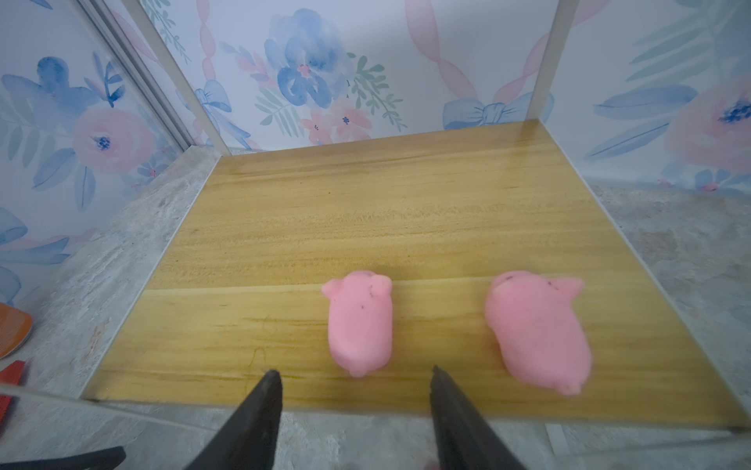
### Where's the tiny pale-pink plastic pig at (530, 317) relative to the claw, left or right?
From what I can see, right.

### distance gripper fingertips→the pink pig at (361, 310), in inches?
The fingertips are 1.1in from the pink pig at (361, 310).

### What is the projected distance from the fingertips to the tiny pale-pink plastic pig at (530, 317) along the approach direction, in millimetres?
Something like 14mm.

